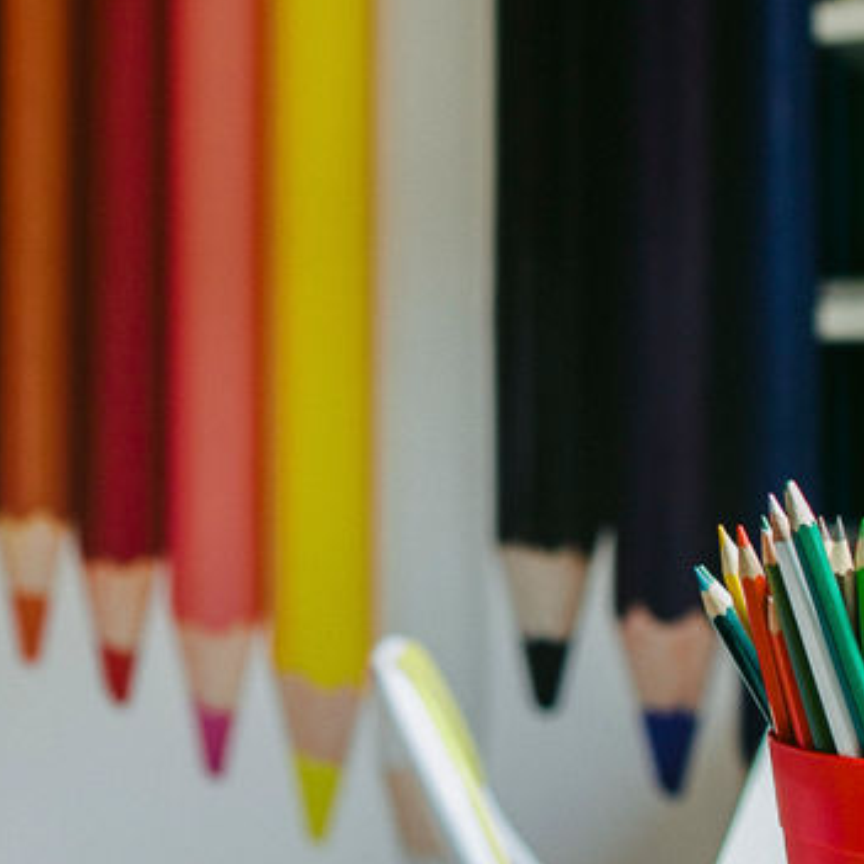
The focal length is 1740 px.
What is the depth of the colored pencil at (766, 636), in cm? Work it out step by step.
Edge pixels: (740, 531), (796, 743)
True size across the view ≈ 8.4 cm
Size in pixels = √((796 - 740)² + (743 - 531)²) = 219 px
Distance from the camera = focal length · true size / size in pixels = 1740 · 8.4 / 219 = 66.7 cm
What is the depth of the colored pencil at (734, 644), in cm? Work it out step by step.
Edge pixels: (698, 566), (774, 720)
True size across the view ≈ 6.8 cm
Size in pixels = √((774 - 698)² + (720 - 566)²) = 172 px
Distance from the camera = focal length · true size / size in pixels = 1740 · 6.8 / 172 = 68.8 cm
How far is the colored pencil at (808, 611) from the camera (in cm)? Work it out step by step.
Edge pixels: (770, 504), (850, 757)
True size across the view ≈ 9.8 cm
Size in pixels = √((850 - 770)² + (757 - 504)²) = 265 px
Distance from the camera = focal length · true size / size in pixels = 1740 · 9.8 / 265 = 64.3 cm
